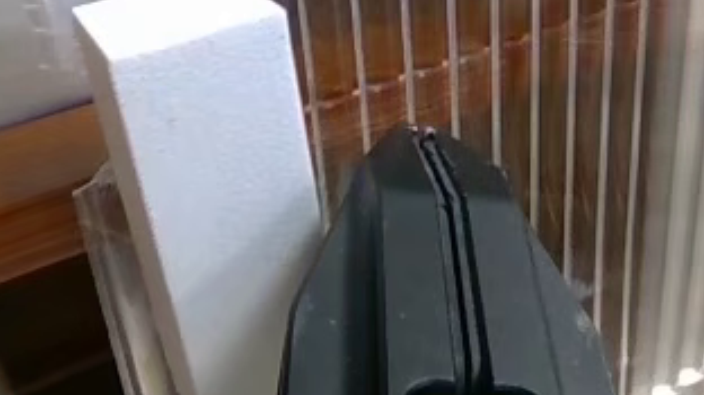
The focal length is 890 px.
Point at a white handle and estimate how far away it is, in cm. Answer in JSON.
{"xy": [192, 190], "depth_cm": 8.4}
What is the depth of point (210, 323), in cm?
8.7
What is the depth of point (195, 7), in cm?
9.0
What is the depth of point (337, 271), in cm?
8.1
